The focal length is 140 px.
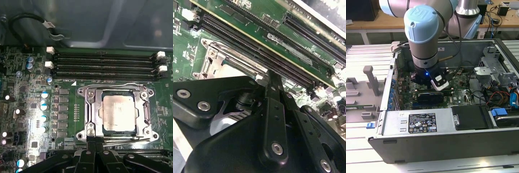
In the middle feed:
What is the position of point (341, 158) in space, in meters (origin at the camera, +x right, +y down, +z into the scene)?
(0.049, 0.043, 0.084)

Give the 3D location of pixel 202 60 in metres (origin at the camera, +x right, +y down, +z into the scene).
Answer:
(-0.070, -0.033, 0.176)

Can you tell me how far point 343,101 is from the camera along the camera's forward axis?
0.172 m

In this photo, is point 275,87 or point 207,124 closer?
point 207,124

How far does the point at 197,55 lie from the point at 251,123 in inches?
5.07

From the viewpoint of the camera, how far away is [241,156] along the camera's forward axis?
62mm

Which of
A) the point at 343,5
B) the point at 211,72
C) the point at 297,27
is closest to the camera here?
the point at 343,5

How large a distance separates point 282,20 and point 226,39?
5.9cm

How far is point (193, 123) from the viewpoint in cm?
7.1

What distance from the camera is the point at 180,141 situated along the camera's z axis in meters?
0.071

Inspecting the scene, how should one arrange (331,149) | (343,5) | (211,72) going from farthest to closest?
1. (211,72)
2. (331,149)
3. (343,5)

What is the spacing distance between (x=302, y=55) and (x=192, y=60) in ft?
0.438

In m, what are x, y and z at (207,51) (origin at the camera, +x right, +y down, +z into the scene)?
(-0.058, -0.039, 0.159)

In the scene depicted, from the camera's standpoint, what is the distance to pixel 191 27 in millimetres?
133

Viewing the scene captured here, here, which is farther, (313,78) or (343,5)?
(313,78)

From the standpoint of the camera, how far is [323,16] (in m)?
0.057

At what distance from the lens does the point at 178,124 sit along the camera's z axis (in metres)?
0.071

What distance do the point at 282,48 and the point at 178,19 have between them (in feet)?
0.370

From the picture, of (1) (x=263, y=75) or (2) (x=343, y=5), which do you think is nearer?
(2) (x=343, y=5)

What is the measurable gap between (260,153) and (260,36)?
0.087m

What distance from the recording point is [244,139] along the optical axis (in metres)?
0.070

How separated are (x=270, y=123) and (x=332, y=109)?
0.459 feet

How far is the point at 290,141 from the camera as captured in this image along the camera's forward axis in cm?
8.2
